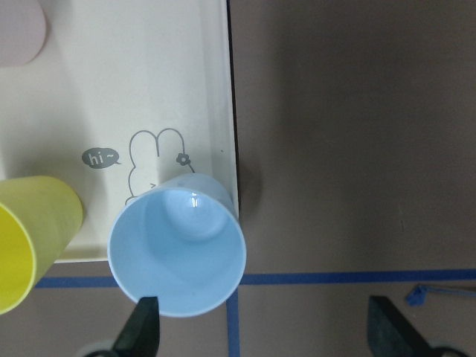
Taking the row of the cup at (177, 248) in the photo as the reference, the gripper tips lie below it.
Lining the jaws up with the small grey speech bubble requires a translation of 11.0 centimetres to the left and 6.3 centimetres up.
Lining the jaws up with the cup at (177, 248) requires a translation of 5.7 centimetres to the left and 0.0 centimetres up.
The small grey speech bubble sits 23.7 centimetres from the camera.
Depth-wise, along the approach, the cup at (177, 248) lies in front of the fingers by 8.1 centimetres.
